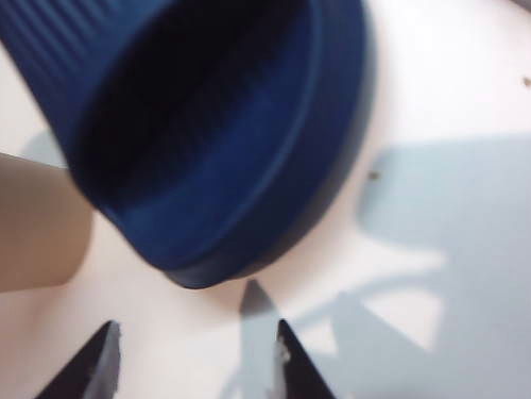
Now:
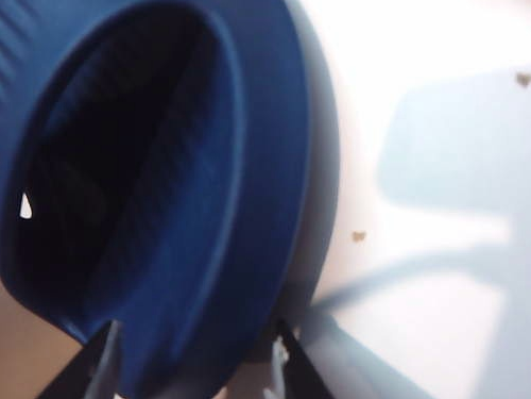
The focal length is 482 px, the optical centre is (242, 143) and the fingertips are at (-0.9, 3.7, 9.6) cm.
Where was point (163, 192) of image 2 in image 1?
[214, 117]
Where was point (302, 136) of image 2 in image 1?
[355, 94]
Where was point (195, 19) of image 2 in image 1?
out of view
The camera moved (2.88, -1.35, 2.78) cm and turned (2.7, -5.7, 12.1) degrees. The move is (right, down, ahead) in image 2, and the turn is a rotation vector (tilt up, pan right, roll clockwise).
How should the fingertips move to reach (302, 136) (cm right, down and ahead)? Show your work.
Match in image 1: (355, 94)
Lens distortion: small
With the camera's turn undone = (355, 94) rotated by (-2.7, 5.7, -12.1) degrees = (395, 87)
Shift in x = 395 - 302 = 93 px
Pixels from centre = 395 - 242 = 153 px
Depth = (focal length · move right - pixels from centre · move ahead) / shift = (482 · 2.88 - 153 · 2.78) / 93 = (1388.16 - 425.34) / 93 = 962.82 / 93 = 10.4 cm
Right of the camera = (x - centre x) · depth / focal length = (302 - 242) · 10.4 / 482 = 1.3 cm
Down from the camera = (y - centre y) · depth / focal length = (136 - 143) · 10.4 / 482 = -0.2 cm
Offset = (right, down, depth) - fingertips = (1.3, -0.2, 10.4) - (-0.9, 3.7, 9.6) = (2.2, -3.9, 0.8) cm
Would the fingertips close on that exact spot? no
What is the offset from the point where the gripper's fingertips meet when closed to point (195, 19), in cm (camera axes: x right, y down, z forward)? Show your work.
Match in image 1: out of view, so can't triangulate
Estimated depth ≈ 10.4 cm
Right of the camera = (x - centre x) · depth / focal length = (195 - 242) · 10.4 / 482 = -1.0 cm
Down from the camera = (y - centre y) · depth / focal length = (19 - 143) · 10.4 / 482 = -2.7 cm
Offset = (right, down, depth) - fingertips = (-1.0, -2.7, 10.4) - (-0.9, 3.7, 9.6) = (-0.1, -6.4, 0.8) cm
Would the fingertips close on that exact spot? no
